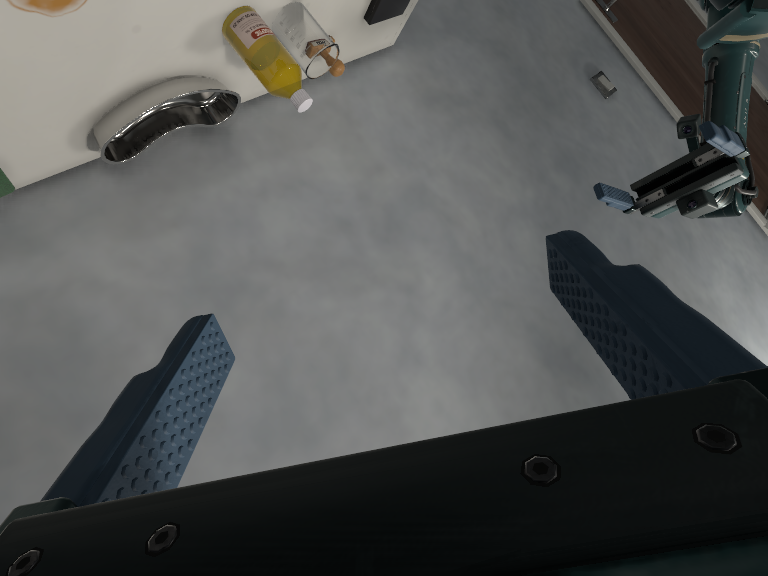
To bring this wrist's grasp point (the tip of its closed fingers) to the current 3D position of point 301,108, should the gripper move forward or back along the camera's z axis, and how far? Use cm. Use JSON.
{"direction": "forward", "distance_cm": 53.8}

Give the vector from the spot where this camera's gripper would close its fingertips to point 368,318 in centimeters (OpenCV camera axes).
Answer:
(-2.8, 5.3, 69.7)

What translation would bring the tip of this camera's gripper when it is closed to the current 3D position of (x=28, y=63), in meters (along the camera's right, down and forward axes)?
(-0.402, -0.259, 0.363)

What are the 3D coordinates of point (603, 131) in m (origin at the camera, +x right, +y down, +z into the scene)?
(0.687, -0.490, 1.422)

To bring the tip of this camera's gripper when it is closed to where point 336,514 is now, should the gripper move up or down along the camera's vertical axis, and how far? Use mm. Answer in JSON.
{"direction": "down", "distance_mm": 24}

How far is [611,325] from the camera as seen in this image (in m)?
0.103

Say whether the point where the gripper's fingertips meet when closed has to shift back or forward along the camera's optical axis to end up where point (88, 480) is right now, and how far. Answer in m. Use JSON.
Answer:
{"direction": "back", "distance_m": 0.059}

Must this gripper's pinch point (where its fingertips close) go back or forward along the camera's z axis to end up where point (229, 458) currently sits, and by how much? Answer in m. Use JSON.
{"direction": "forward", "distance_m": 0.520}

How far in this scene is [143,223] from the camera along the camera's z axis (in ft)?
2.405

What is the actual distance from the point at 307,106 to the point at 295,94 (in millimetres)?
26

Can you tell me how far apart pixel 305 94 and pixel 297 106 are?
0.022 m

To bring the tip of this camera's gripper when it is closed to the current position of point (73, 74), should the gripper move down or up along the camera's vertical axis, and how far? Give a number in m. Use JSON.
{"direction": "up", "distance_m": 0.271}

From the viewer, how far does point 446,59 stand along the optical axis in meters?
1.208

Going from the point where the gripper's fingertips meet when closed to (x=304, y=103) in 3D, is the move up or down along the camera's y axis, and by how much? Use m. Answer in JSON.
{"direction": "up", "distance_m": 0.282}

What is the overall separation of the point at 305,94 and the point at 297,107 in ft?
0.074

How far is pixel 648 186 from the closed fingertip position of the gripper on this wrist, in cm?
58.8

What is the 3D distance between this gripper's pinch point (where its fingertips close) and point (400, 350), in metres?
0.713

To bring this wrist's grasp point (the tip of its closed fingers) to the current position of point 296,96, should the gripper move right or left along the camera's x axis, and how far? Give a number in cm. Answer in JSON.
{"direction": "left", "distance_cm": 13.0}

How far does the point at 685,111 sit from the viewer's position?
171.0 centimetres

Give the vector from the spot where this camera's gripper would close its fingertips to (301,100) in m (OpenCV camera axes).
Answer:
(-0.122, -0.285, 0.527)
